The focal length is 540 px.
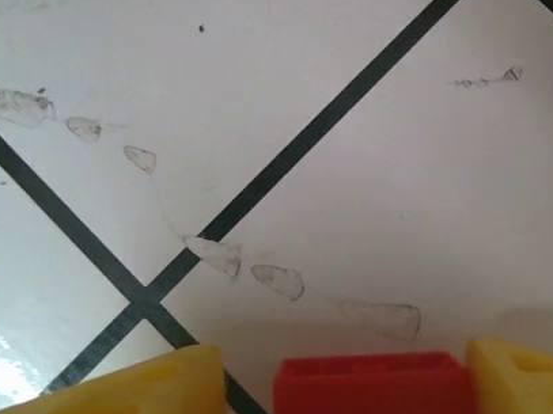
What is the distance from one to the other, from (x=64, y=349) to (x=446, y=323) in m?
0.07

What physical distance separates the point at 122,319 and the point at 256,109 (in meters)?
0.05

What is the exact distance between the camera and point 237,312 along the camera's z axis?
0.10 m

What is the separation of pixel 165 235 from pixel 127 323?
18mm

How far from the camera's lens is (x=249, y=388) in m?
0.10

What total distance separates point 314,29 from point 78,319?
73 mm

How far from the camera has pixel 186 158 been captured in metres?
0.11

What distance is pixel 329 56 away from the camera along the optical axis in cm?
10.6

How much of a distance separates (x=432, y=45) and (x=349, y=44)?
1.7 cm

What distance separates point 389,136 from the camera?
0.340 feet

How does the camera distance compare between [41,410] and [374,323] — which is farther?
[374,323]

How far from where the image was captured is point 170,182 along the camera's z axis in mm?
107

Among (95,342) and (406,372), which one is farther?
(95,342)

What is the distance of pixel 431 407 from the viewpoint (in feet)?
0.27

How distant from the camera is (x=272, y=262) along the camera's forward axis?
0.342 feet

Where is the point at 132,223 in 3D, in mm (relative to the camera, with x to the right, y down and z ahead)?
(-28, 3, 107)

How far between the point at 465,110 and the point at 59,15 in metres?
0.09

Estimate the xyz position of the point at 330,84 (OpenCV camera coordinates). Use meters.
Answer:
(0.011, -0.024, 0.105)

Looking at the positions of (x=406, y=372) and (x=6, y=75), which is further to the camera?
(x=6, y=75)

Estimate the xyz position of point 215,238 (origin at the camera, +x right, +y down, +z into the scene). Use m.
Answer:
(-0.012, 0.006, 0.106)

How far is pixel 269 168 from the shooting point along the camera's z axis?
0.346 feet
